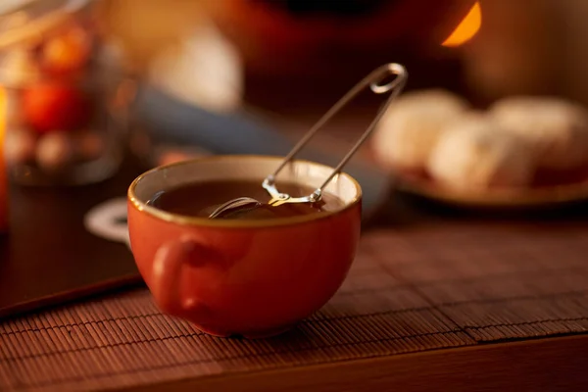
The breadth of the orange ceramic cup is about 0.090 meters.
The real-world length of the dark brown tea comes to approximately 0.083 meters.
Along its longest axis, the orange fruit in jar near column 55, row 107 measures 0.041 meters.
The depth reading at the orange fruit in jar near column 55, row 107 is 0.702 meters.
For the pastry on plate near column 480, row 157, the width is 0.057 meters.
